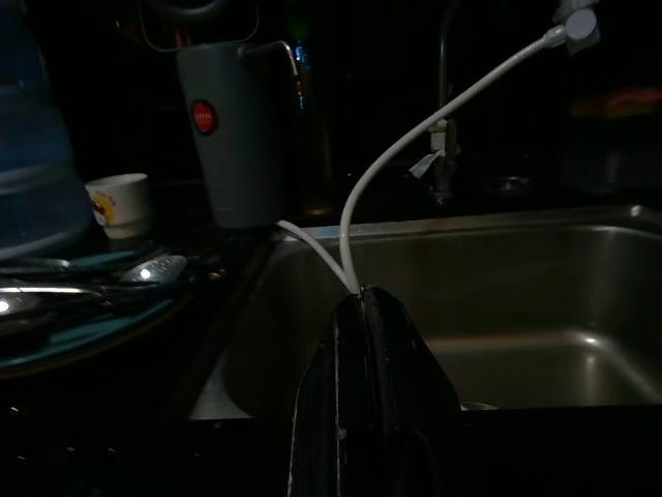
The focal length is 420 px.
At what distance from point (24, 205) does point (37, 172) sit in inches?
1.94

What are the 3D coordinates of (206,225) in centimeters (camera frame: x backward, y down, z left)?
(-64.9, -2.4, 19.3)

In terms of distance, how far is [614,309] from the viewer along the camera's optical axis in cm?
57.7

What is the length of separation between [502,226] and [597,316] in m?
0.190

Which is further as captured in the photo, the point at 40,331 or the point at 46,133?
the point at 46,133

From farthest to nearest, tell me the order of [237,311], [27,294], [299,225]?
[299,225], [237,311], [27,294]

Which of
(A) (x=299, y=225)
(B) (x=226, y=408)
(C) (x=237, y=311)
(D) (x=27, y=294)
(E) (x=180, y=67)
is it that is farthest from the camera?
(A) (x=299, y=225)

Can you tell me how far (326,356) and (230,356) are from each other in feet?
1.048

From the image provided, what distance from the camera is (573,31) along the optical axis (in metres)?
0.454

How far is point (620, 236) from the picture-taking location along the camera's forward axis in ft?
1.860

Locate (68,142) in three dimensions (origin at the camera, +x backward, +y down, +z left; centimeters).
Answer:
(-64.1, -15.2, 40.5)

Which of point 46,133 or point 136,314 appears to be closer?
point 136,314

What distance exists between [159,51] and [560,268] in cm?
63.0

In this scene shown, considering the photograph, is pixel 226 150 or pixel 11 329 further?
pixel 226 150

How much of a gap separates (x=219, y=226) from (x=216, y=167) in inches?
3.58

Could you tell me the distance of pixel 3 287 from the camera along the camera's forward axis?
35.3 cm

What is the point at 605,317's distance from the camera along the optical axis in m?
0.588

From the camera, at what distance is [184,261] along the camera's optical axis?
37.8 cm

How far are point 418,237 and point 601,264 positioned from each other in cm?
25.9

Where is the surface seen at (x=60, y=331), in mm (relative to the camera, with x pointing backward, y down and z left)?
(-319, 71, 209)

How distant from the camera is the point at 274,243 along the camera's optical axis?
0.612 metres

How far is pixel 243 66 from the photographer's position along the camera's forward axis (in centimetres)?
53.1

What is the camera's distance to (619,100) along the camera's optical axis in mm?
551
